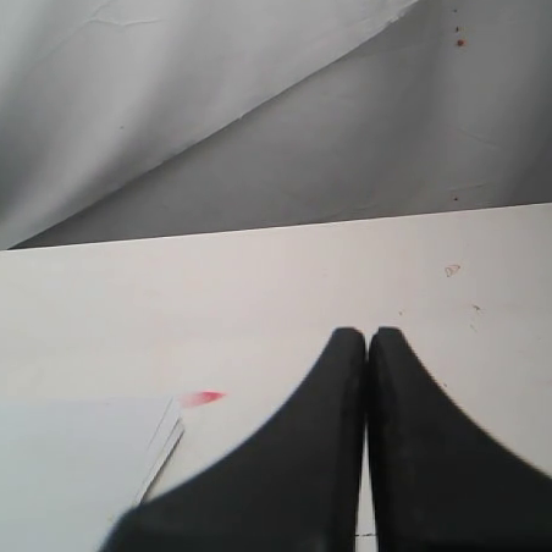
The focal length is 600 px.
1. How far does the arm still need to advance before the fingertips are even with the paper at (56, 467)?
The paper at (56, 467): 22.1cm.
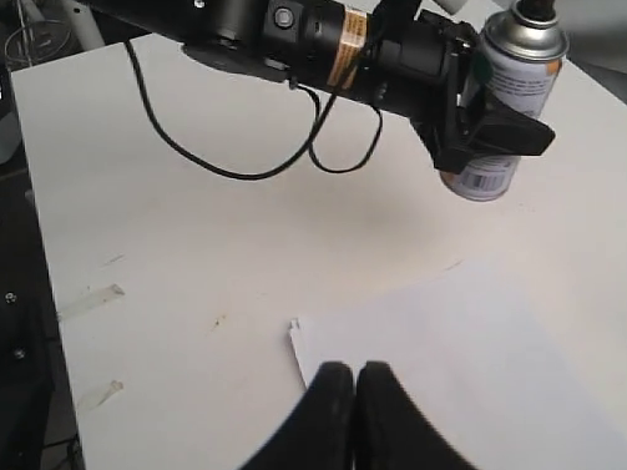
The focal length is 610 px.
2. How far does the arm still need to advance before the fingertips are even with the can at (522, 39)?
The can at (522, 39): 33.1cm.
